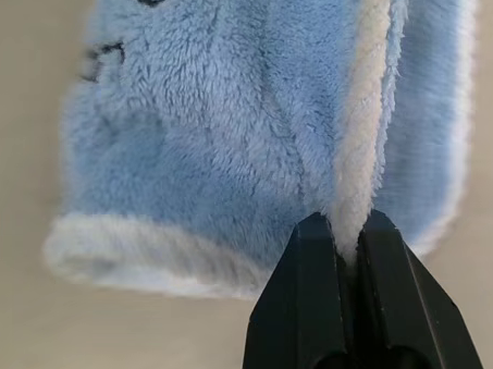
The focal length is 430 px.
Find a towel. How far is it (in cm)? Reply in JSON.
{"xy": [273, 80], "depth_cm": 10.1}
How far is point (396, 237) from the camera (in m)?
0.075
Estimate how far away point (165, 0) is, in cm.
9.9
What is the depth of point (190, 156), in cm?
9.8
